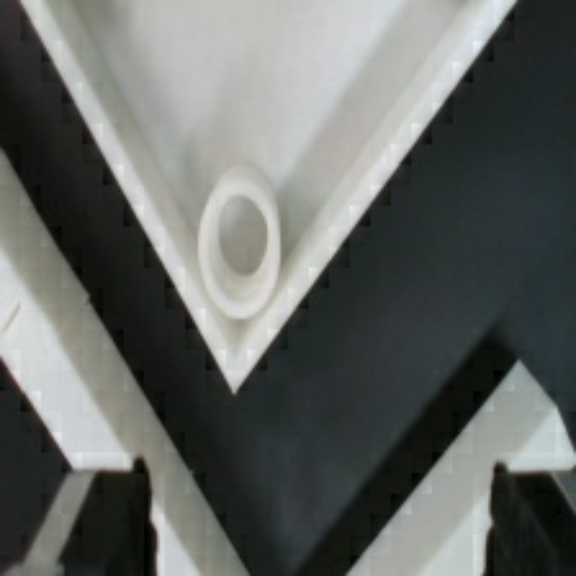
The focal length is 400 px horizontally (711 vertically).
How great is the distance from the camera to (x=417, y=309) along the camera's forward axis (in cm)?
19.4

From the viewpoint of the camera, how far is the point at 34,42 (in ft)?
0.561

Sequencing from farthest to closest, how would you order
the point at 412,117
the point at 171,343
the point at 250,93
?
the point at 171,343 → the point at 250,93 → the point at 412,117

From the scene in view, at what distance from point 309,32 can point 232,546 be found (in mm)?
144

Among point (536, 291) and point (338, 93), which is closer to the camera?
point (338, 93)

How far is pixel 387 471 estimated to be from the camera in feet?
0.684

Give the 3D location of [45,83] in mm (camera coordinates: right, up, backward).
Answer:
(-105, 48, -174)

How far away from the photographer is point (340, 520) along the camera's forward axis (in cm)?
21.3

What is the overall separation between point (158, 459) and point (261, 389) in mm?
50

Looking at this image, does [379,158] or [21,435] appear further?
[21,435]

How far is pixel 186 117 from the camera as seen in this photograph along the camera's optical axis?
6.73 inches

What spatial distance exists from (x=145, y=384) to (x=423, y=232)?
13.8 cm

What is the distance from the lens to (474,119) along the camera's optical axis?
18.2 cm

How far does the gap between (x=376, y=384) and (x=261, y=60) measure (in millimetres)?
102

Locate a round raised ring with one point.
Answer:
(240, 245)

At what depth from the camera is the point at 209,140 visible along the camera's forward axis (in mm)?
173

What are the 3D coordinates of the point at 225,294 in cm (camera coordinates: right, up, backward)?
(-2.6, -0.2, -16.0)

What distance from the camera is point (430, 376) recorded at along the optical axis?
0.200m
